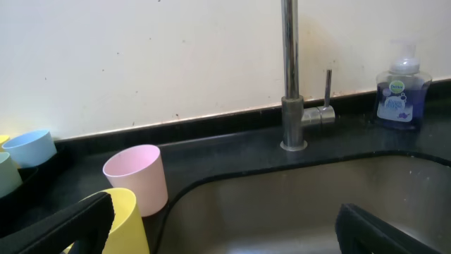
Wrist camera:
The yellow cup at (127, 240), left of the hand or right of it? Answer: From what I can see, left.
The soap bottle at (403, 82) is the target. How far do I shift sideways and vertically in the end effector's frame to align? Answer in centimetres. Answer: Aligning the claw with the soap bottle at (403, 82) in the gripper's frame takes 30.3 centimetres right and 3.9 centimetres down.
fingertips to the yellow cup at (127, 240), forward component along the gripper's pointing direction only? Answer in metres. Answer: Approximately 0.067 metres.
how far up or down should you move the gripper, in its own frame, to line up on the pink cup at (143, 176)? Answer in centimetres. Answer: The up/down move of the end effector in its own frame that lines it up with the pink cup at (143, 176) is 12.0 centimetres down.
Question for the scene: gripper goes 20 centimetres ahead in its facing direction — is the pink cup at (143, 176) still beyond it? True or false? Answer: false
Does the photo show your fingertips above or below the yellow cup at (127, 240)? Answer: In the photo, the fingertips are above the yellow cup at (127, 240).
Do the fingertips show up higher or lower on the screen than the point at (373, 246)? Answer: In the picture, the fingertips appear higher than the point at (373, 246).
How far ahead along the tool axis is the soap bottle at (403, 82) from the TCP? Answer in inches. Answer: Close to 12.7 inches.
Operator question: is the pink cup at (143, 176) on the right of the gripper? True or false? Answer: false
